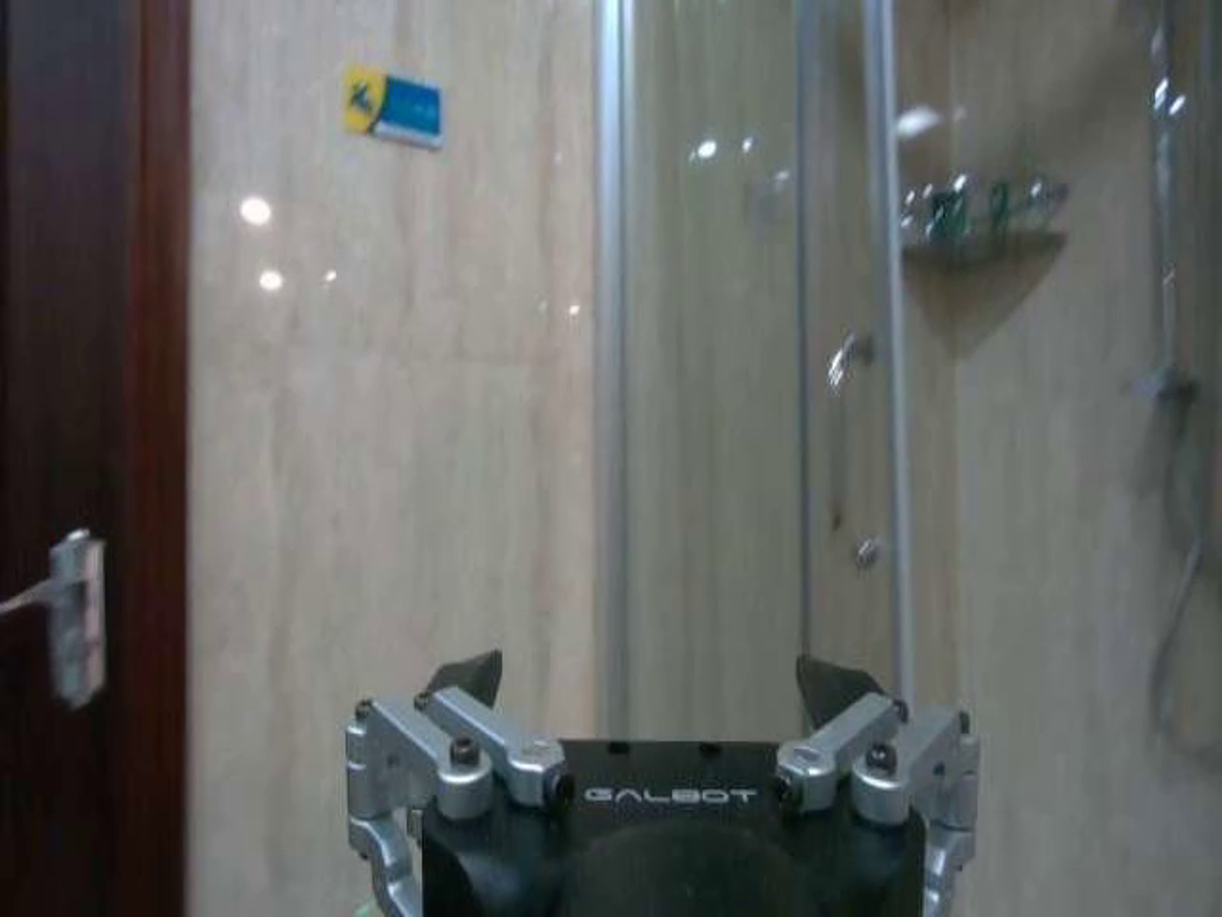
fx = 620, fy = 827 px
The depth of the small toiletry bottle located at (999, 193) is 1.220 m.
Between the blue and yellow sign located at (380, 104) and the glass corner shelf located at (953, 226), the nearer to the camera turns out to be the blue and yellow sign.
